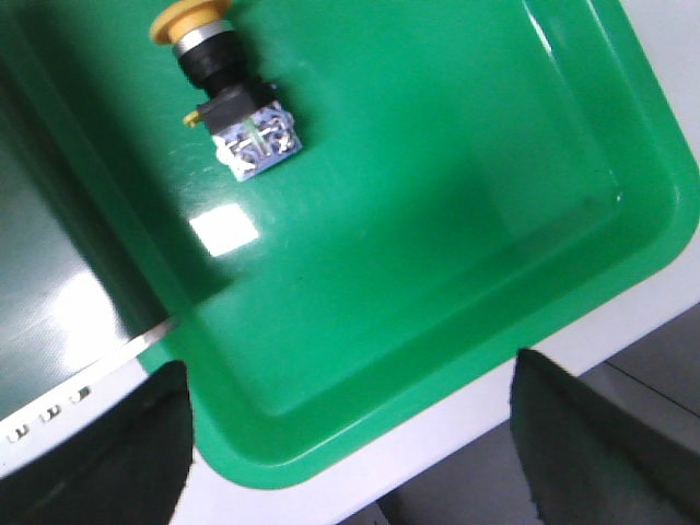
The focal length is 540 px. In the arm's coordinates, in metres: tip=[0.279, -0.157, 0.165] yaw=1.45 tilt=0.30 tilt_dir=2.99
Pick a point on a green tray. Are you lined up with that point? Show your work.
Green tray: pixel (494, 174)
Spot straight below the gripper: (354, 294)
Gap right in the picture ≈ 0.071 m
Gap up in the picture ≈ 0.060 m
Picture right, in the arm's axes = (cos(yaw), sin(yaw)) = (cos(1.45), sin(1.45)) = (0.121, 0.993)
Picture up, in the arm's axes = (-sin(yaw), cos(yaw)) = (-0.993, 0.121)
Move = gap right · picture right + gap up · picture up = 0.071 · (0.121, 0.993) + 0.060 · (-0.993, 0.121) = (-0.051, 0.078) m
Target = tip + move = (0.279, -0.157) + (-0.051, 0.078) = (0.228, -0.079) m
Length of the move = √((-0.051)² + 0.078²) = 0.093 m
Lined up (within 0.02 m)? 0.093 ≥ 0.02, so no
